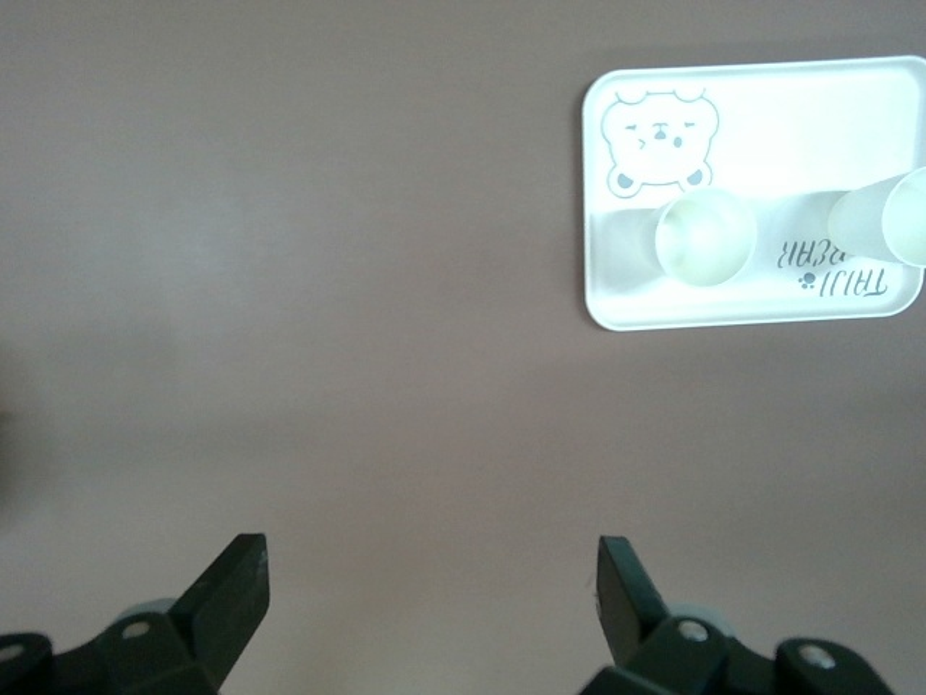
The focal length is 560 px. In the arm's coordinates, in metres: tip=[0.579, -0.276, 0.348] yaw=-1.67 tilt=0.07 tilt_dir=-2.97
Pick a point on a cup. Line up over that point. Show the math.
Cup: pixel (705, 230)
Going straight down, the gripper lands at: (449, 361)
Gap right in the picture ≈ 0.232 m
Gap up in the picture ≈ 0.115 m
Picture right, in the arm's axes = (cos(yaw), sin(yaw)) = (cos(-1.67), sin(-1.67)) = (-0.099, -0.995)
Picture up, in the arm's axes = (-sin(yaw), cos(yaw)) = (0.995, -0.099)
Move = gap right · picture right + gap up · picture up = 0.232 · (-0.099, -0.995) + 0.115 · (0.995, -0.099) = (0.091, -0.242) m
New position = tip + move = (0.579, -0.276) + (0.091, -0.242) = (0.670, -0.518) m
Distance to move = √(0.091² + (-0.242)²) = 0.259 m
Lined up to begin with (within 0.02 m)? 0.259 ≥ 0.02, so no
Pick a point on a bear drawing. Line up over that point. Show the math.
Bear drawing: pixel (657, 133)
Going straight down, the gripper lands at: (449, 361)
Gap right in the picture ≈ 0.185 m
Gap up in the picture ≈ 0.198 m
Picture right, in the arm's axes = (cos(yaw), sin(yaw)) = (cos(-1.67), sin(-1.67)) = (-0.099, -0.995)
Picture up, in the arm's axes = (-sin(yaw), cos(yaw)) = (0.995, -0.099)
Move = gap right · picture right + gap up · picture up = 0.185 · (-0.099, -0.995) + 0.198 · (0.995, -0.099) = (0.179, -0.204) m
New position = tip + move = (0.579, -0.276) + (0.179, -0.204) = (0.758, -0.480) m
Distance to move = √(0.179² + (-0.204)²) = 0.271 m
Lined up to begin with (within 0.02 m)? 0.271 ≥ 0.02, so no
